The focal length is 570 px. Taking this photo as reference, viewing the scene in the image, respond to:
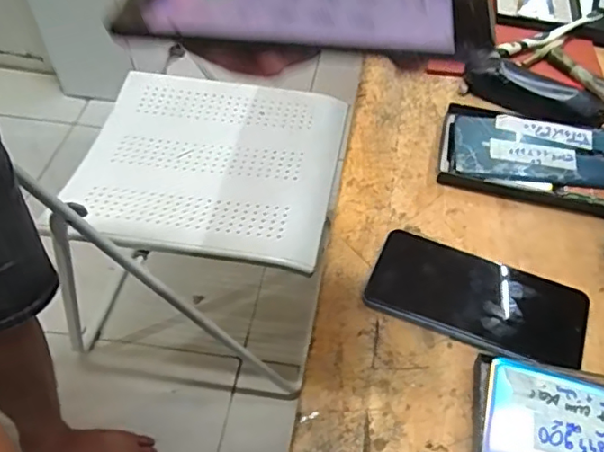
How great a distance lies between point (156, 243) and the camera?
81.3 cm

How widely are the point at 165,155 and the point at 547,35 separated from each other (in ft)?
1.936

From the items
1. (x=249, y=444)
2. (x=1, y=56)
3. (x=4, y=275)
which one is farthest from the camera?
(x=1, y=56)

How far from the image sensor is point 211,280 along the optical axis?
4.065 ft

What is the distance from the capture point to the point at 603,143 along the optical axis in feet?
1.637

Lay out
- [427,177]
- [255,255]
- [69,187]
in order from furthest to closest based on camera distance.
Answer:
[69,187] > [255,255] > [427,177]

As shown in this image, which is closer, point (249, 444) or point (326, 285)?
point (326, 285)

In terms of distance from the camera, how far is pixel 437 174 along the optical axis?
50.4 centimetres

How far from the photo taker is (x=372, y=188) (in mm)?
499

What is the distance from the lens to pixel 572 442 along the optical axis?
0.333m

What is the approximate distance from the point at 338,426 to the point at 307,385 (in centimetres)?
3.4

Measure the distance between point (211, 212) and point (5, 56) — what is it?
106.5cm

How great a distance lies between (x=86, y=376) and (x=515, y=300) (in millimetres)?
929

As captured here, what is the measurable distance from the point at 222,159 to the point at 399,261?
544 mm

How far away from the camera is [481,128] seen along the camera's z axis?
51.6 centimetres

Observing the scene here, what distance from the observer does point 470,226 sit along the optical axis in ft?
1.551

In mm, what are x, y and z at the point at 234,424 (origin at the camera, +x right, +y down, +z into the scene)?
(-124, 371, 1074)

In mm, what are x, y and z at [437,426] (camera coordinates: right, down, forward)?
(89, 133, 369)

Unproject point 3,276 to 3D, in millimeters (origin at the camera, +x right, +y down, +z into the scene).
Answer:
(-303, 52, 614)

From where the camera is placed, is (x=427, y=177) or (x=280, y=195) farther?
(x=280, y=195)

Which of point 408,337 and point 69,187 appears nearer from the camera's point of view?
point 408,337

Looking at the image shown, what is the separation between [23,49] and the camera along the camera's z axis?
5.100 feet

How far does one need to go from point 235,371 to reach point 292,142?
0.476 meters
